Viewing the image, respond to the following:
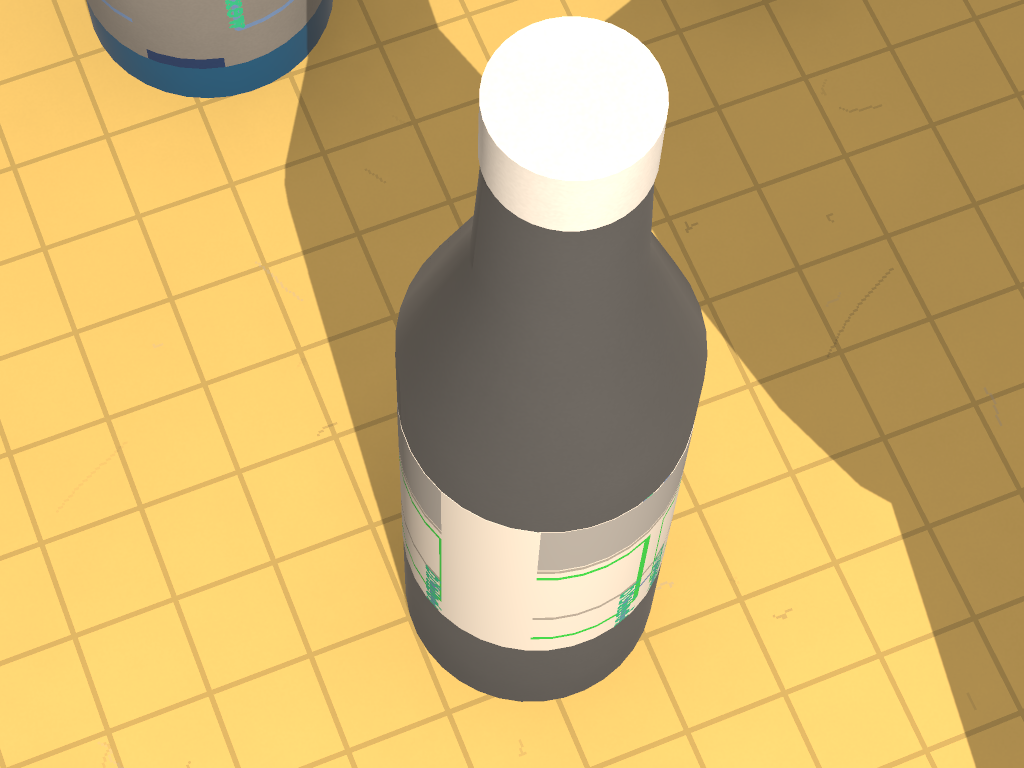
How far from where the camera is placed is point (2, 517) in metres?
0.612

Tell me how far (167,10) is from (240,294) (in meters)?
0.073

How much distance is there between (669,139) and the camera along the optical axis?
2.162ft

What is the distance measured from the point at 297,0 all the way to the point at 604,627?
0.187m

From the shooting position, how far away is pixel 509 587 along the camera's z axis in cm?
52.3

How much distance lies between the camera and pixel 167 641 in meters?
0.600

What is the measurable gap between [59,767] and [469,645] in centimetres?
10.2

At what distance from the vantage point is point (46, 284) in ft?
2.092

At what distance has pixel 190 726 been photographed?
0.592 metres

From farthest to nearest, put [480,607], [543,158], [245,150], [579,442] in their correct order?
[245,150] > [480,607] > [579,442] > [543,158]

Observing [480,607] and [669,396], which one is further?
[480,607]

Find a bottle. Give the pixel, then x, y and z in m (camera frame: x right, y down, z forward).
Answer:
[548,376], at (0.006, -0.001, 0.448)

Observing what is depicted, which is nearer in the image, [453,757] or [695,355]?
[695,355]

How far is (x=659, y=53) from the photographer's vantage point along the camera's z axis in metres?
0.669

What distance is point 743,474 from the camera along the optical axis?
62.1cm

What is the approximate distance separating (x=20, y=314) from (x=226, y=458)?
0.066 metres

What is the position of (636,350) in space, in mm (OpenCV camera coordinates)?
(22, -6, 451)

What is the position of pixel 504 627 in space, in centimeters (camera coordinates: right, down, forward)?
(-0.2, 5.3, 54.7)
